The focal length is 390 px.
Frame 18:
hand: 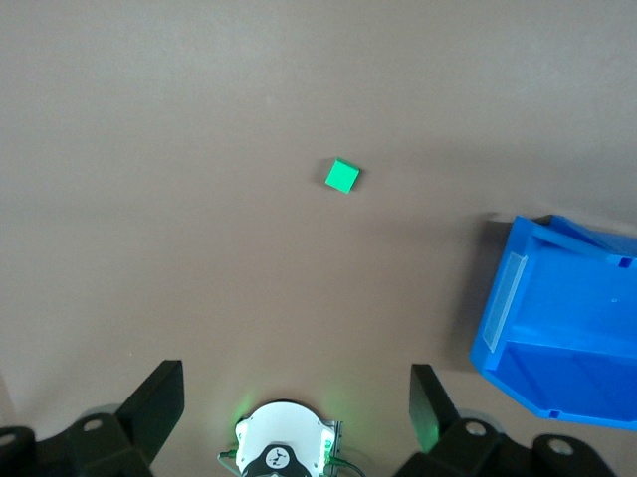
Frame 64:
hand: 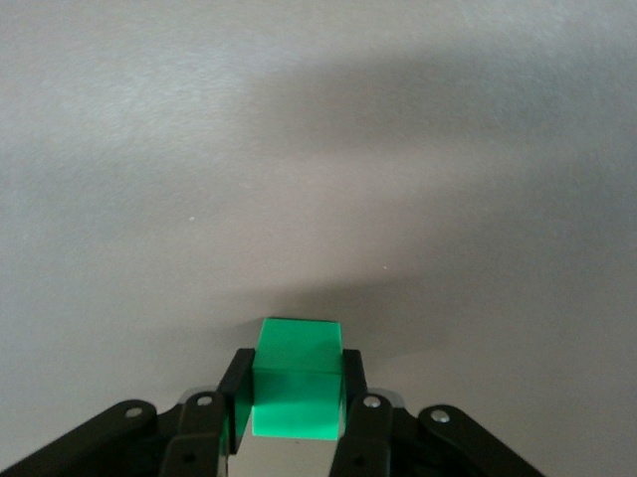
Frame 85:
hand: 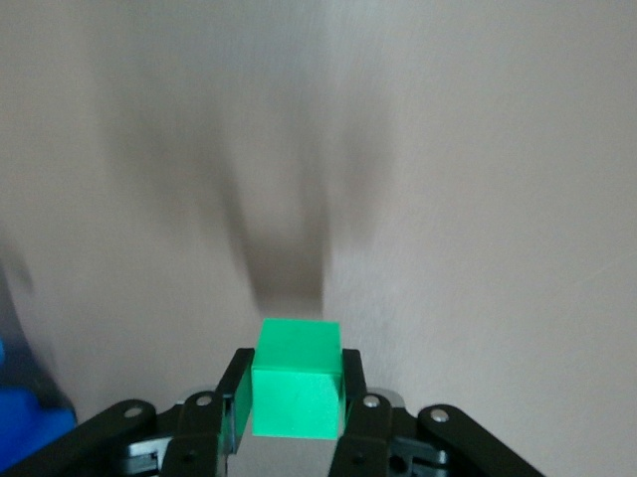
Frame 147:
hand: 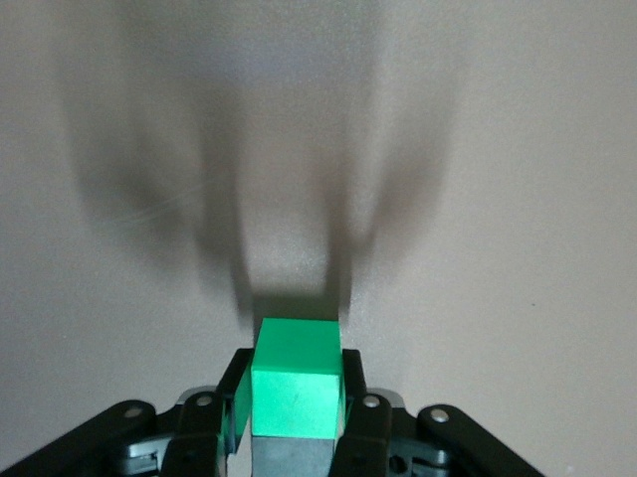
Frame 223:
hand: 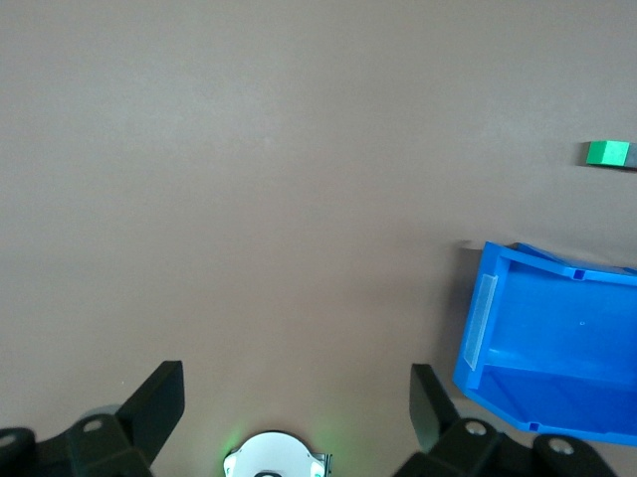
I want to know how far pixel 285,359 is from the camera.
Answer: 0.685 m
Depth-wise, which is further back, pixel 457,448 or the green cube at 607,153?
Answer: the green cube at 607,153
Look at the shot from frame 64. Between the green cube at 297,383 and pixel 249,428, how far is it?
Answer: 0.074 m
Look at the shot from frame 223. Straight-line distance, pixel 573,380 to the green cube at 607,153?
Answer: 0.382 m
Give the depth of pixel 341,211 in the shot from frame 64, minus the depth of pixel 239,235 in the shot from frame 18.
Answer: -0.442 m
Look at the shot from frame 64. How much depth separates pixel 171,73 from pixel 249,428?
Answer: 0.056 m
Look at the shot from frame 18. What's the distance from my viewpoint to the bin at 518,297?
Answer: 0.528 m
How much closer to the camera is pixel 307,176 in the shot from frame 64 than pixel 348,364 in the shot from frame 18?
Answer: 0.519 m
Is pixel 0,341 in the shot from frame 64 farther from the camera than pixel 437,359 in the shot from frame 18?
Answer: no
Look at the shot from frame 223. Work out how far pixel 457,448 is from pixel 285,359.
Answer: 0.616 m
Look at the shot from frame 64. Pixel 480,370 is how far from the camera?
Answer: 0.184 m
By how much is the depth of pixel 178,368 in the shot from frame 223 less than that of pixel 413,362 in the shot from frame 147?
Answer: 0.040 m
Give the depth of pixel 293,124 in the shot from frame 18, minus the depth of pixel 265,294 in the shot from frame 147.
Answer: 0.369 m
